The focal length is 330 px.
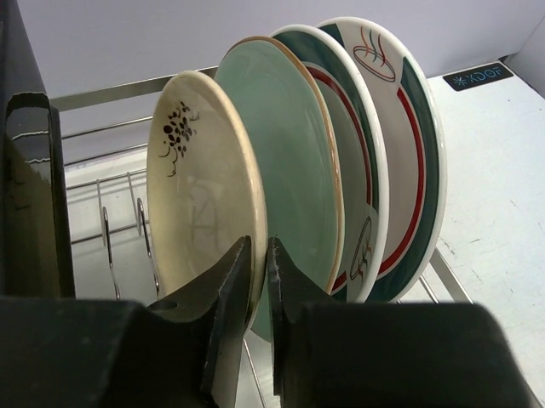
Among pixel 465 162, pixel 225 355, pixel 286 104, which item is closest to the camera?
pixel 225 355

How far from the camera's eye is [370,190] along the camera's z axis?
0.157 metres

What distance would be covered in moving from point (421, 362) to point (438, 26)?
49.6 cm

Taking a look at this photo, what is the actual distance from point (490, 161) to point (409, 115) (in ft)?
0.975

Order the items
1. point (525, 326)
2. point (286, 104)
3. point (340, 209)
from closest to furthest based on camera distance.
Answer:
point (340, 209) → point (286, 104) → point (525, 326)

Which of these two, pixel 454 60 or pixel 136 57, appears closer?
pixel 136 57

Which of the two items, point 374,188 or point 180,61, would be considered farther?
point 180,61

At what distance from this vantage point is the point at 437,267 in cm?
21.6

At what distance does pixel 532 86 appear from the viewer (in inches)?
20.34

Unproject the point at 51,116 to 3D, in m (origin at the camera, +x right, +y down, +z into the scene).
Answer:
(-0.099, -0.041, 0.147)

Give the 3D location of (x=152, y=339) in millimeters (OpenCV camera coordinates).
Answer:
(-14, 15, 39)

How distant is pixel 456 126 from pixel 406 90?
310 mm

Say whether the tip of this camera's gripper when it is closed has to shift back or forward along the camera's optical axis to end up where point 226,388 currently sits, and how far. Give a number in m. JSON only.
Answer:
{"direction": "back", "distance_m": 0.069}

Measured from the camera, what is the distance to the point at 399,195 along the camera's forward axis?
18.4cm

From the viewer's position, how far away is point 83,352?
0.031 meters

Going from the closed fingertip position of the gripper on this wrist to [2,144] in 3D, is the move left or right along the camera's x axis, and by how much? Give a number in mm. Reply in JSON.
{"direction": "left", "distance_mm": 78}

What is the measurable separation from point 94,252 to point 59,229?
0.213 meters

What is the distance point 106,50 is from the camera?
29.0 centimetres

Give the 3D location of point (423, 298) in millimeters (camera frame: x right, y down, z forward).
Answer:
(142, 85, 312)

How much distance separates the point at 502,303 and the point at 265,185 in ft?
0.868

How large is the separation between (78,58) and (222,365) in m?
0.313

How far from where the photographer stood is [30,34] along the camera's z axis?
257 mm

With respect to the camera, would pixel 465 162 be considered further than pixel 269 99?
Yes

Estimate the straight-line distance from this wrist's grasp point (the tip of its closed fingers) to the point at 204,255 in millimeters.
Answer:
65

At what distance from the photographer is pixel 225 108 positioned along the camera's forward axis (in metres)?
0.147

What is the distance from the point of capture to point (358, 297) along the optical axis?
17.0 centimetres

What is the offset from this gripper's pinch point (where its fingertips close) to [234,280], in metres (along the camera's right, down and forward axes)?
(-0.005, 0.004, -0.054)
